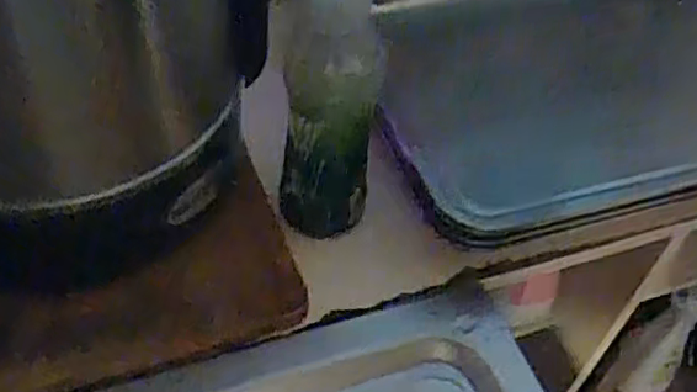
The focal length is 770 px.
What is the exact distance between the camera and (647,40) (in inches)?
35.67

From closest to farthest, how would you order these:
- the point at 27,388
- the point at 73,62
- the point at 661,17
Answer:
the point at 27,388
the point at 73,62
the point at 661,17

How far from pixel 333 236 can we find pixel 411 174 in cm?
8.7

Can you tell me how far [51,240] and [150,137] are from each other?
127 millimetres

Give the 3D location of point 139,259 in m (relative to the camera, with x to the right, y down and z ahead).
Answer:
(-0.150, 0.046, 0.550)

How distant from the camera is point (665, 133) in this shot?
1.052 metres

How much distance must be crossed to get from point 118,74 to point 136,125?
4.7 cm

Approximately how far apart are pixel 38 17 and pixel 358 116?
250 mm

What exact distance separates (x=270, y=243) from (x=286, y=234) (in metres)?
0.017

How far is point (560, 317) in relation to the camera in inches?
38.37

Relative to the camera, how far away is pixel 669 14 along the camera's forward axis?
35.34 inches

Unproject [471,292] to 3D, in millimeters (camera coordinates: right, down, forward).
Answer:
(96, 76, 607)

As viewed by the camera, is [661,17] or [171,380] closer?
[171,380]

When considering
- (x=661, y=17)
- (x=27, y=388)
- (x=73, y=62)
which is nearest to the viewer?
(x=27, y=388)

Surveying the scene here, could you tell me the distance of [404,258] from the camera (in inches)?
25.50

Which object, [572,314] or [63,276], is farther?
[572,314]

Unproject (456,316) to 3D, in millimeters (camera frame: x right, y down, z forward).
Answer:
(83, 93, 596)

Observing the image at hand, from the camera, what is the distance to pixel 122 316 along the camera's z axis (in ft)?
1.730

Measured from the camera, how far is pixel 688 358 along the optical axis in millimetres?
1284

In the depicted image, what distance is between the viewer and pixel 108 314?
523 millimetres

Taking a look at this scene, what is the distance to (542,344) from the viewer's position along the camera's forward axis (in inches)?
39.60

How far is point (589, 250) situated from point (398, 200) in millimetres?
168

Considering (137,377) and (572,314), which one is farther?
(572,314)
